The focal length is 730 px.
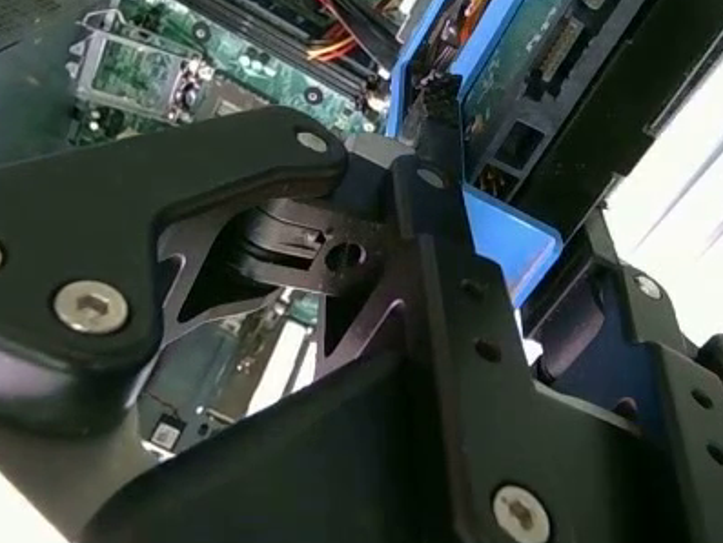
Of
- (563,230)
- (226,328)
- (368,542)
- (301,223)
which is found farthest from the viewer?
(226,328)

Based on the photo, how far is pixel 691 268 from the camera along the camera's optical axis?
476mm

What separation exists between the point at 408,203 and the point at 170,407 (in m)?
0.358

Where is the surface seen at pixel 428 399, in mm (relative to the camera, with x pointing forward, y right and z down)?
(75, 7, 13)

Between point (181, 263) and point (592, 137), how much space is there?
2.88 inches

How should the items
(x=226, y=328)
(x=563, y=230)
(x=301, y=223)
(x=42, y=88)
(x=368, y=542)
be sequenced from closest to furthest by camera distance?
(x=368, y=542) < (x=301, y=223) < (x=563, y=230) < (x=42, y=88) < (x=226, y=328)

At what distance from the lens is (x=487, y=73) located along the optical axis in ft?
0.473

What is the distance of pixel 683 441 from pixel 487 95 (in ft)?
0.266

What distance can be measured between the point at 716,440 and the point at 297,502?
51 mm

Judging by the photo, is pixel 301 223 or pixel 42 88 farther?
pixel 42 88

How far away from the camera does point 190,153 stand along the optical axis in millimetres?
94

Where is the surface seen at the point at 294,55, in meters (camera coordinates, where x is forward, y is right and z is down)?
(0.422, -0.039, -0.127)

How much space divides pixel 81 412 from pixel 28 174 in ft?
0.091

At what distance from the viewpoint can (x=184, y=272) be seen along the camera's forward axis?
0.096 m

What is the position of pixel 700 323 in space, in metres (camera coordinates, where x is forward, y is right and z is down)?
(0.499, 0.242, 0.038)

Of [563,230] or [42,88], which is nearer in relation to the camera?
[563,230]

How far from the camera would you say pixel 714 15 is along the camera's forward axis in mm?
107

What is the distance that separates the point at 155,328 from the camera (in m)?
0.071

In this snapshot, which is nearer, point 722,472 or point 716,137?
point 722,472

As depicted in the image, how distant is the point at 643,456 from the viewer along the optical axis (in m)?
0.086

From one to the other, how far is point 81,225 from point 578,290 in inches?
3.30

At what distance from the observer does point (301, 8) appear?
0.392 meters

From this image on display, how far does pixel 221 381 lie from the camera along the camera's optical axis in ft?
1.548
